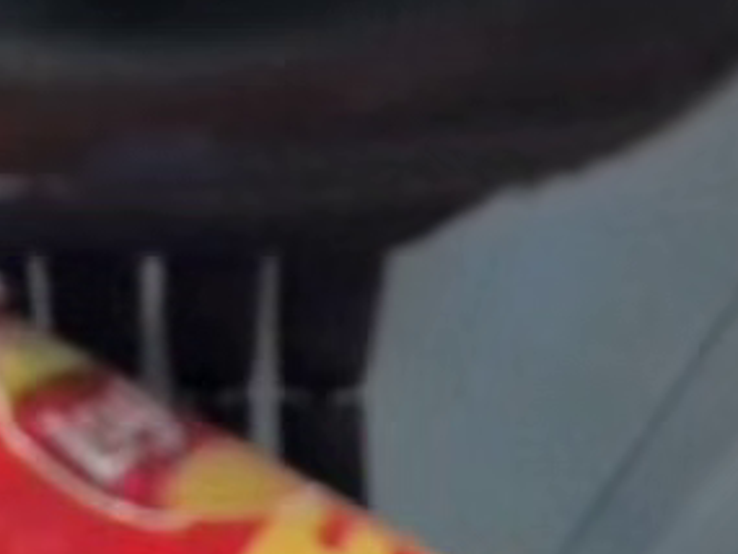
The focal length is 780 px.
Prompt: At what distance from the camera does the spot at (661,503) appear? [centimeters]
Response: Looks like 42.9 centimeters.

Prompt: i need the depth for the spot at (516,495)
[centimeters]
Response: Its depth is about 44.8 centimeters.

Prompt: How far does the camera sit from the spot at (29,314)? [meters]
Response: I'd say 0.107 meters.

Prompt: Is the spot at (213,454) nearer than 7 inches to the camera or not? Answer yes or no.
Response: Yes.

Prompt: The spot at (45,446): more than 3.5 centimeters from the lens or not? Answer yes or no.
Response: Yes.

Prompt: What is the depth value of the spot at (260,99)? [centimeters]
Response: That's 5.3 centimeters.

